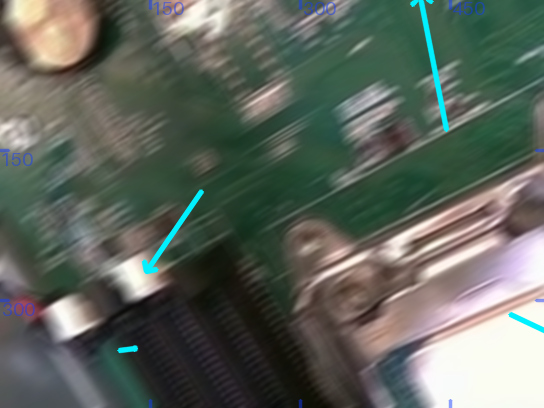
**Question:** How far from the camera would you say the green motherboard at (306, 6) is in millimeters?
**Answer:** 147 mm

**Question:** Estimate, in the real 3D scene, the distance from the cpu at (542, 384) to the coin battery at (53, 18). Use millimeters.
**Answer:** 124 mm

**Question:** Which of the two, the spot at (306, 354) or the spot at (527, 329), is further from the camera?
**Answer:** the spot at (306, 354)

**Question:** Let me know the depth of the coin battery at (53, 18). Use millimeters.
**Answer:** 156 mm

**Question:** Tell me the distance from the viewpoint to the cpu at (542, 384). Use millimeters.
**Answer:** 144 mm

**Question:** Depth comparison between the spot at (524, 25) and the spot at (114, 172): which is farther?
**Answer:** the spot at (114, 172)

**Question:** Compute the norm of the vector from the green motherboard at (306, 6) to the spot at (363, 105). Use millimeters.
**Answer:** 22 mm

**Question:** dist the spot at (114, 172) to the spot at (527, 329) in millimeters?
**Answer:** 94 mm

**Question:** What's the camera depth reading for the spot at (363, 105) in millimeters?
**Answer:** 148 mm

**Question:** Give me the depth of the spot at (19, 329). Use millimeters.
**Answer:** 170 mm

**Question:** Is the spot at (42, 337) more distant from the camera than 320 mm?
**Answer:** no

